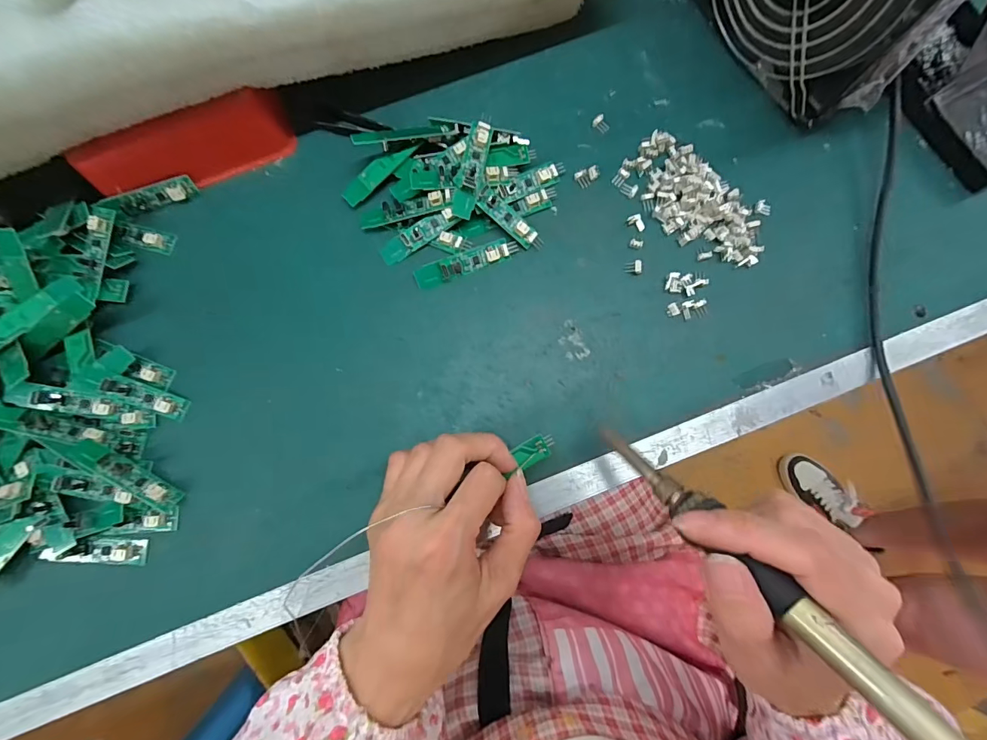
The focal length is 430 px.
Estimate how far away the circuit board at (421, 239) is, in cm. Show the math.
Edge pixels: (383, 256), (453, 213)
Real size: about 5.3 cm
Size in the image = sqrt((453 - 383)^2 + (256 - 213)^2) = 82 px
Depth = focal length * real size / size in the image = 430 * 5.3 / 82 = 27.8 cm
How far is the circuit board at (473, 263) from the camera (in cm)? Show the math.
Edge pixels: (416, 281), (516, 243)
Real size: about 7.0 cm
Size in the image = sqrt((516 - 416)^2 + (281 - 243)^2) = 107 px
Depth = focal length * real size / size in the image = 430 * 7.0 / 107 = 28.1 cm
